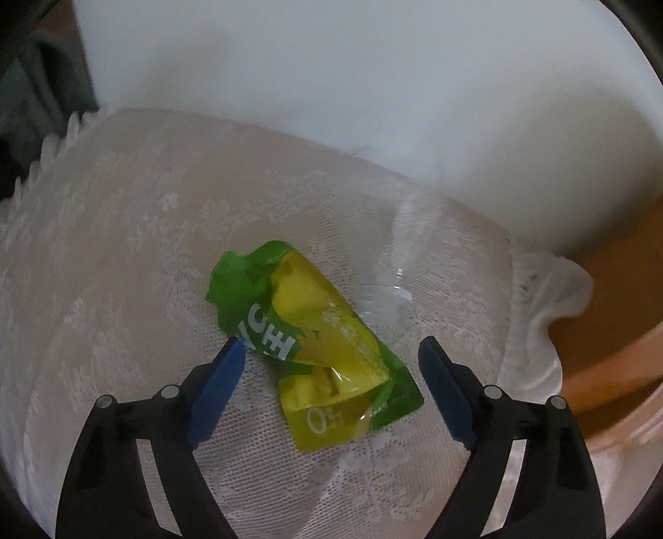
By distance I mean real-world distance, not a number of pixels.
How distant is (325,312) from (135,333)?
0.390ft

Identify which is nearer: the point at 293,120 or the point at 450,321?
the point at 450,321

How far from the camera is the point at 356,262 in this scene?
6.22 inches

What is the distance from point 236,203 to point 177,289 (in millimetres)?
73

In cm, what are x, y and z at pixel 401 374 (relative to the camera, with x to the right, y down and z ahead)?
(3.5, 5.0, 11.6)

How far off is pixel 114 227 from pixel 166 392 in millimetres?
165

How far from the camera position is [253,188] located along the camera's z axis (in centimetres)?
17.7

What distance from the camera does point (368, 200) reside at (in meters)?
0.18

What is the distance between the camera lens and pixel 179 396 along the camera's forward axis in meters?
0.07

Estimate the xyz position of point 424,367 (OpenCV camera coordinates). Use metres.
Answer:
(0.040, 0.041, 0.099)

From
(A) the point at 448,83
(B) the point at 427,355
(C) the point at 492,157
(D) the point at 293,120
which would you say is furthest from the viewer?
(D) the point at 293,120

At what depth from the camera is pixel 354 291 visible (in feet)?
0.49

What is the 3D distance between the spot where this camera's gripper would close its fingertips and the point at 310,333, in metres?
0.03

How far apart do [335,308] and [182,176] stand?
6.73 inches

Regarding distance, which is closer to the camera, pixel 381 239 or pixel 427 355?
pixel 427 355

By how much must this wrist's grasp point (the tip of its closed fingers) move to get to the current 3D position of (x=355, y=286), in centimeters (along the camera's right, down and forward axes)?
(1.4, -2.9, 2.1)

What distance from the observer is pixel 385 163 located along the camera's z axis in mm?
197

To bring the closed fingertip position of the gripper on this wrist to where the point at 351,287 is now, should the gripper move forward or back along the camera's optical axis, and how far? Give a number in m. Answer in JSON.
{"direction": "forward", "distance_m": 0.021}

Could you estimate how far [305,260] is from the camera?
12.0 centimetres

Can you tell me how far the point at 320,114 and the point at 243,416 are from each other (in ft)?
0.72

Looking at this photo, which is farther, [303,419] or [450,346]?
[450,346]

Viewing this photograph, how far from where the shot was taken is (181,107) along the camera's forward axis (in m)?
0.22

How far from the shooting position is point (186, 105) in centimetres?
21.4

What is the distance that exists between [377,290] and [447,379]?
0.252ft

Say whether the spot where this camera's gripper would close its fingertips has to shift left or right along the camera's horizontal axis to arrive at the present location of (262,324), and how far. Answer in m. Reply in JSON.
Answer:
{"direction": "left", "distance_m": 0.031}

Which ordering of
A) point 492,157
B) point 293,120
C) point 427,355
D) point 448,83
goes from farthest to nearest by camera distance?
point 293,120
point 492,157
point 448,83
point 427,355

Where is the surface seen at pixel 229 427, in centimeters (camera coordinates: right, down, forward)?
(-5.2, 7.9, 10.6)
